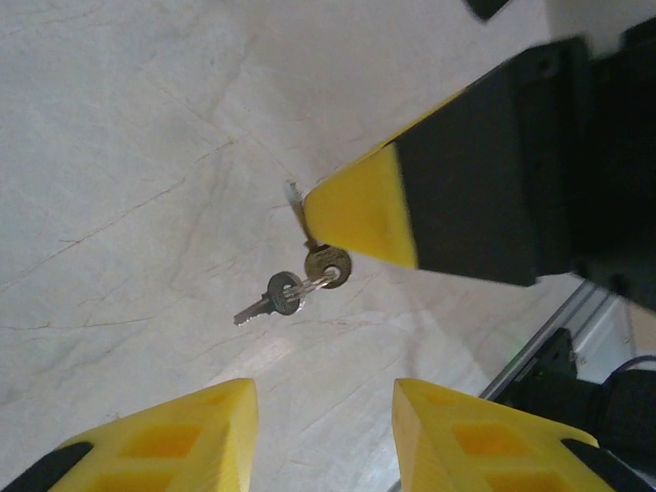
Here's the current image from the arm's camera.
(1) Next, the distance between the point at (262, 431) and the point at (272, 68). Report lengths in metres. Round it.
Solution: 0.22 m.
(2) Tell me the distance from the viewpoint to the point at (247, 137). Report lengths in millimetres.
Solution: 237 mm.
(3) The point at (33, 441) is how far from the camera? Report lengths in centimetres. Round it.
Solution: 18 cm.
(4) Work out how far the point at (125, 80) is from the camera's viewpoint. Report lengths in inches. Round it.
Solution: 8 in.
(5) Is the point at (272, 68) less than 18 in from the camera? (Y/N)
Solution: Y.
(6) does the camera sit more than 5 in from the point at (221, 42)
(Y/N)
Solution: Y.
